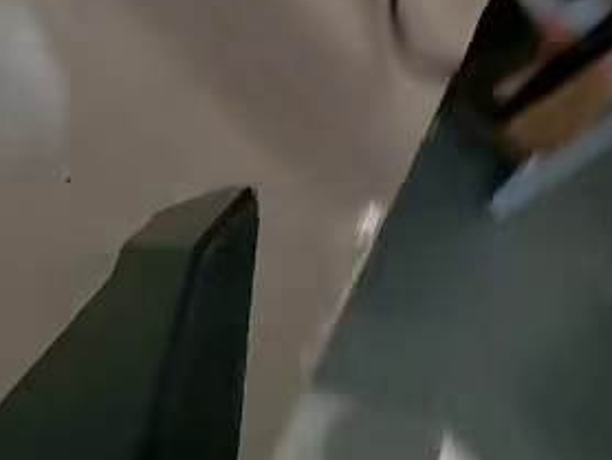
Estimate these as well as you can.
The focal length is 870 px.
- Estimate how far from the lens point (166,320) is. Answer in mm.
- It's 72 mm away.
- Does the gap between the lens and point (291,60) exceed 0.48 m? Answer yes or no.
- No.
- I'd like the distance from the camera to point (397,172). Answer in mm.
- Estimated at 339 mm.
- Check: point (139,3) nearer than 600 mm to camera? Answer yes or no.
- Yes.
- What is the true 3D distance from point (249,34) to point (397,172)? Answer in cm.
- Just about 7.8 cm.
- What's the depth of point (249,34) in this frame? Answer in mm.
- It's about 320 mm away.
